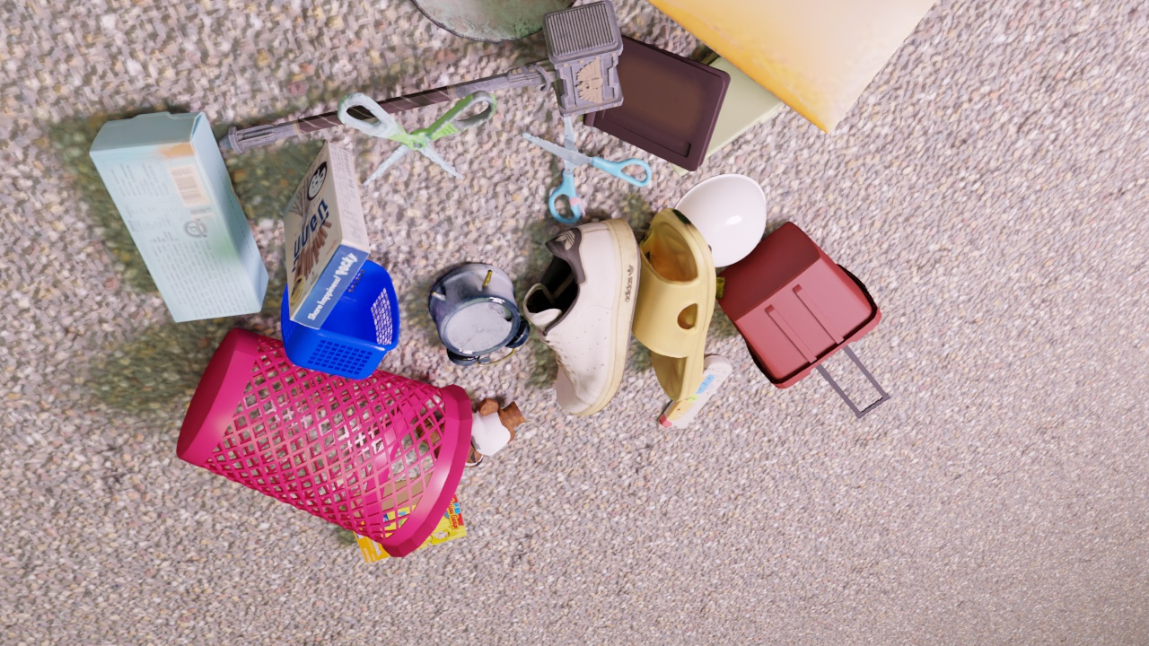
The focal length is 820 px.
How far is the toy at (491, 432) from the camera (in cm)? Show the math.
Opposite edges: (480, 400), (479, 464)
True span across the line of sight ≈ 7.2 cm
Apparent span = sqrt((480 - 479)^2 + (464 - 400)^2) = 64 px
Depth = focal length * true span / apparent span = 820 * 7.2 / 64 = 92.2 cm
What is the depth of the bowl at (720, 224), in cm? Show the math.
Opposite edges: (700, 181), (749, 253)
True span across the line of sight ≈ 8.9 cm
Apparent span = sqrt((749 - 700)^2 + (253 - 181)^2) = 87 px
Depth = focal length * true span / apparent span = 820 * 8.9 / 87 = 83.9 cm
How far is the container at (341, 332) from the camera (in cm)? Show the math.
Opposite edges: (280, 323), (400, 323)
True span across the line of sight ≈ 10.7 cm
Apparent span = 400 - 280 = 120 px
Depth = focal length * true span / apparent span = 820 * 10.7 / 120 = 73.1 cm
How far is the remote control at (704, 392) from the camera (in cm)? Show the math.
Opposite edges: (724, 357), (670, 427)
True span across the line of sight ≈ 11.0 cm
Apparent span = sqrt((724 - 670)^2 + (427 - 357)^2) = 88 px
Depth = focal length * true span / apparent span = 820 * 11.0 / 88 = 102.5 cm
